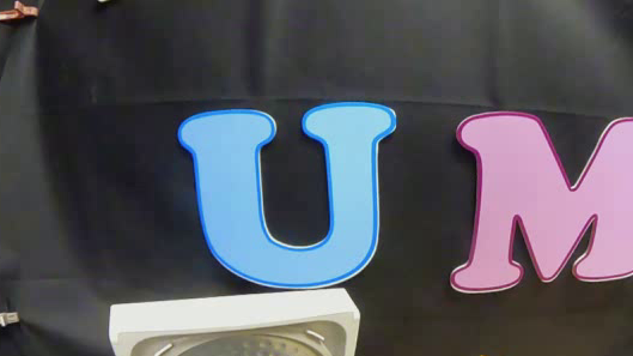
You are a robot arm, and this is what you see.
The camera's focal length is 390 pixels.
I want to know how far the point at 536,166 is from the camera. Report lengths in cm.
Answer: 48.7cm
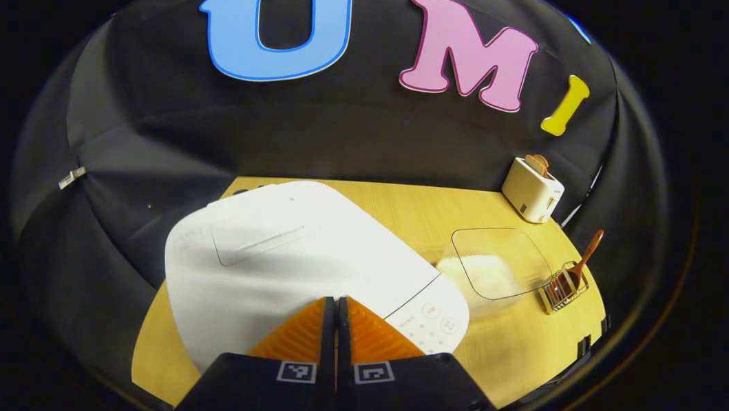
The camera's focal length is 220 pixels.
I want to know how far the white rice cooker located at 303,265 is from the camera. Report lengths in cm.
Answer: 17.3cm
